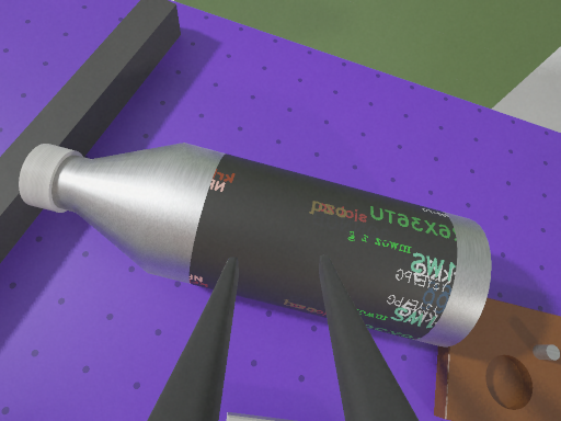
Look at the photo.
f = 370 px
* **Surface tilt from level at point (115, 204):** 36°
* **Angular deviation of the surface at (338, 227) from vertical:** 89°
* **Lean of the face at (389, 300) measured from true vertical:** 46°
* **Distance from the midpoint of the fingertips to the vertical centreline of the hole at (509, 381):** 13.5cm
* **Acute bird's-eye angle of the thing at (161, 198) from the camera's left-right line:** 13°
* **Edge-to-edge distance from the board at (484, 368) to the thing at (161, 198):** 1.4cm
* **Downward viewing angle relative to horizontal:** 69°
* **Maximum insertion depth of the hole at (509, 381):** 0.7cm
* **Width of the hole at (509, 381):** 2.6cm
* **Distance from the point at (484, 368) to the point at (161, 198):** 18.0cm
